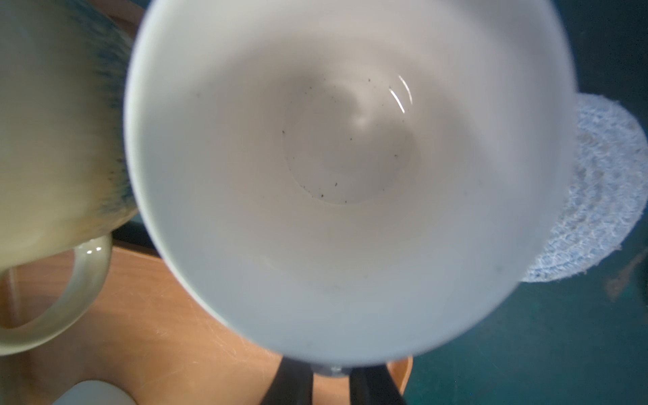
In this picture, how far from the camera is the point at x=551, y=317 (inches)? 6.1in
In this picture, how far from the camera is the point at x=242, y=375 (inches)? 7.0in
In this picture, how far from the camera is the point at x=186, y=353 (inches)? 7.0in
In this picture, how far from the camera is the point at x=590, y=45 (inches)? 4.8in
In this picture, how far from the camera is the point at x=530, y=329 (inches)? 6.2in
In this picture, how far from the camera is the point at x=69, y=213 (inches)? 2.9in
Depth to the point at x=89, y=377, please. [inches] 7.3in
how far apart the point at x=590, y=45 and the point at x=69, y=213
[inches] 9.6in
